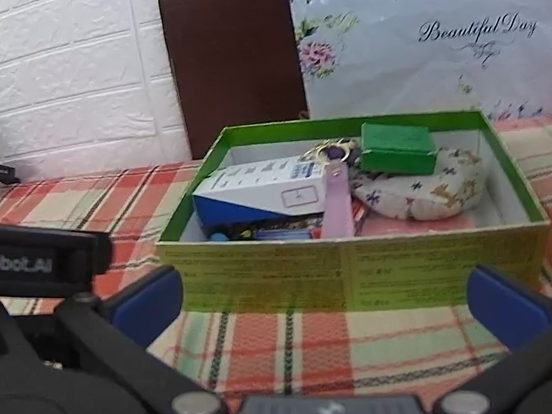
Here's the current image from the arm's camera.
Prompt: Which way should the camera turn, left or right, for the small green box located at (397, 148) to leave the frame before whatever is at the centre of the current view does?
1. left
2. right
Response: 1

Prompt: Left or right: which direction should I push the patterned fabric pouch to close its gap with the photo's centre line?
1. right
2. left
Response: 2

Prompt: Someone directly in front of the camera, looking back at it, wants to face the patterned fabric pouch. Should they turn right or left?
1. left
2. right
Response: 1

